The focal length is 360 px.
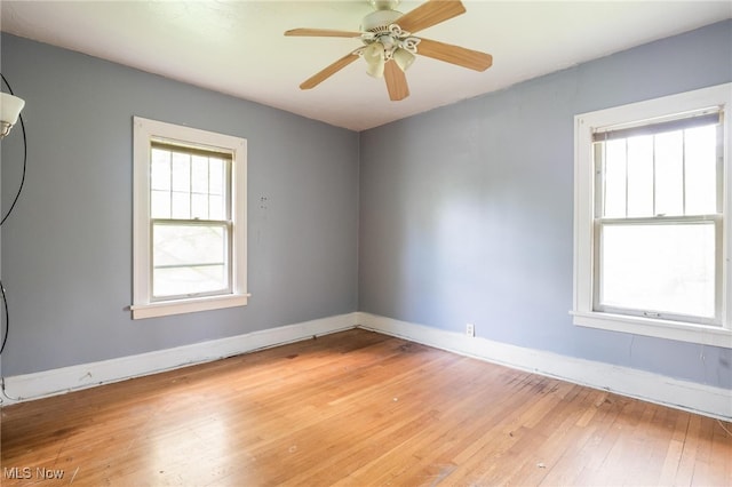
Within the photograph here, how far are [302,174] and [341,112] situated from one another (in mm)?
823

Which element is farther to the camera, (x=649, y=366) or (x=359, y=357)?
(x=359, y=357)

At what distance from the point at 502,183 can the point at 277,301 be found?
2634 millimetres

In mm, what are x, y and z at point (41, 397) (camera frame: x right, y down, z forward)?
(-2329, 1105, 2600)

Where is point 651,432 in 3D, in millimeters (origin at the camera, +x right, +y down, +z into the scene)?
(1726, 1145, 2189)

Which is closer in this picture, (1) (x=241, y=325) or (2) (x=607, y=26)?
(2) (x=607, y=26)

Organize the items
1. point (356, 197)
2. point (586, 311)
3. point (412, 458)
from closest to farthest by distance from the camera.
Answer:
point (412, 458) → point (586, 311) → point (356, 197)

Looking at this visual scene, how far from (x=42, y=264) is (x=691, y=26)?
4788mm

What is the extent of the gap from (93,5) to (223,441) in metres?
2.70

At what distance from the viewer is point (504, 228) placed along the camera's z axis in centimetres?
340

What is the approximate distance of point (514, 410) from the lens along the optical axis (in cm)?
248

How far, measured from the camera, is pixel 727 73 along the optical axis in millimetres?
2346

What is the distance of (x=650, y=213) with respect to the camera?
2.70 metres

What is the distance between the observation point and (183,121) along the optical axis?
3.28 metres

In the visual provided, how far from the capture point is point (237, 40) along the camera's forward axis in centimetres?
255

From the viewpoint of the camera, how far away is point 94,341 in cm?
284

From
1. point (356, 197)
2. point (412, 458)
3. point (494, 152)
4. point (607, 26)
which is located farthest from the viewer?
point (356, 197)

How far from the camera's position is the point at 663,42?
2555 mm

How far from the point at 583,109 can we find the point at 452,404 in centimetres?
252

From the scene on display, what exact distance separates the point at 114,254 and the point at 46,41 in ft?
5.23

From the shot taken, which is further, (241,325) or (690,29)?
(241,325)

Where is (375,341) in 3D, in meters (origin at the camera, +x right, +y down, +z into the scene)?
(0.11, 1.12, 4.14)

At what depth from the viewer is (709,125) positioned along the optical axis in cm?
245
